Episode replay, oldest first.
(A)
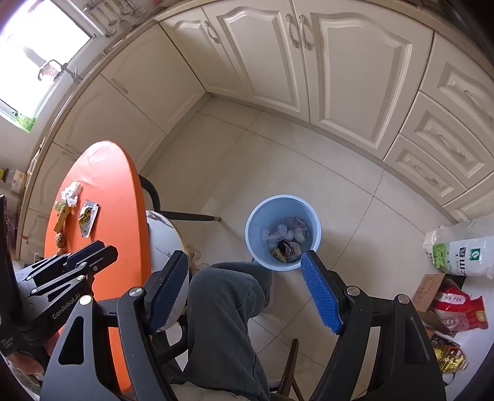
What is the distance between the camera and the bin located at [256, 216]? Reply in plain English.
The estimated depth of the bin located at [256, 216] from the camera is 636 millimeters.
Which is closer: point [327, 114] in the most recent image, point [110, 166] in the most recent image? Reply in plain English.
Between point [327, 114] in the most recent image and point [110, 166] in the most recent image, the one that comes first in depth is point [110, 166] in the most recent image.
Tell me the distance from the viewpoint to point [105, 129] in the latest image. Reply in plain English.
Point [105, 129] in the latest image is at a depth of 784 millimeters.
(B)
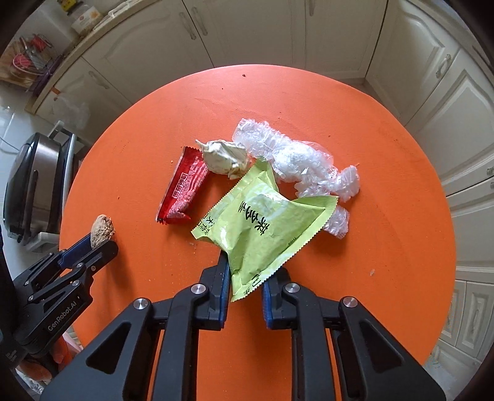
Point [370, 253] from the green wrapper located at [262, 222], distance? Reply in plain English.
The vector from point [370, 253] to the green wrapper located at [262, 222] has a length of 101 millimeters.
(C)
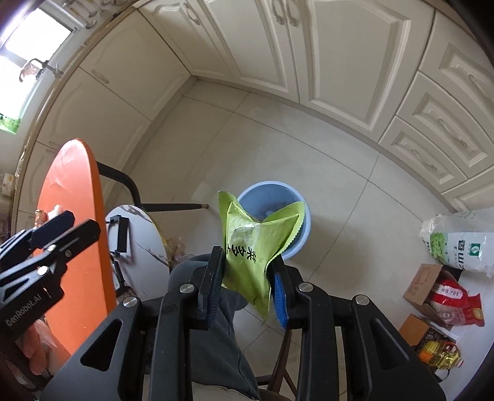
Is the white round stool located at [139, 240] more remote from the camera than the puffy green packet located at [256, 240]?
Yes
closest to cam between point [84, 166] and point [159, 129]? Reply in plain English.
Depth-wise, of point [84, 166] and point [159, 129], the nearer is point [84, 166].
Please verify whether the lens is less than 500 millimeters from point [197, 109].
No
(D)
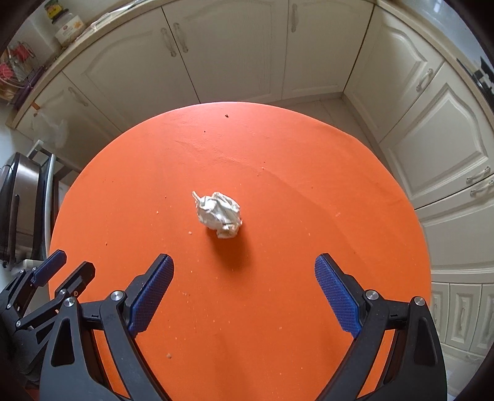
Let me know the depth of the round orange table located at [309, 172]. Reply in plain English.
From the lens, the round orange table located at [309, 172] is about 168 millimeters away.
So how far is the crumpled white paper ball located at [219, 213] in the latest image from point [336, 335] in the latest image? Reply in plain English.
The straight-line distance between the crumpled white paper ball located at [219, 213] in the latest image and point [336, 335] in the latest image is 152 millimeters.
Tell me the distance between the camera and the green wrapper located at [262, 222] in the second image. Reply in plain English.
The distance from the camera to the green wrapper located at [262, 222] in the second image comes out to 93 millimeters.
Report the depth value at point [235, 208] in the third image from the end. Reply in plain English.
The image puts point [235, 208] in the third image from the end at a depth of 108 millimeters.
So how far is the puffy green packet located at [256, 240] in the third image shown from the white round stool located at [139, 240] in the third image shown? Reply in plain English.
The actual distance between the puffy green packet located at [256, 240] in the third image shown and the white round stool located at [139, 240] in the third image shown is close to 434 millimeters.
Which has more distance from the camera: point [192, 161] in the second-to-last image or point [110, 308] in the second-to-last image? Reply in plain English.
Looking at point [110, 308] in the second-to-last image and point [192, 161] in the second-to-last image, the one further back is point [192, 161] in the second-to-last image.
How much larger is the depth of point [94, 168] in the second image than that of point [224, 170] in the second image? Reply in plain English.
The depth gap between point [224, 170] in the second image and the farther point [94, 168] in the second image is 75 millimeters.
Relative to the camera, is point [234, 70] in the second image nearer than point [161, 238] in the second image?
No
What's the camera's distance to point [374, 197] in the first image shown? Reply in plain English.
The estimated depth of point [374, 197] in the first image shown from the camera is 723 millimeters.
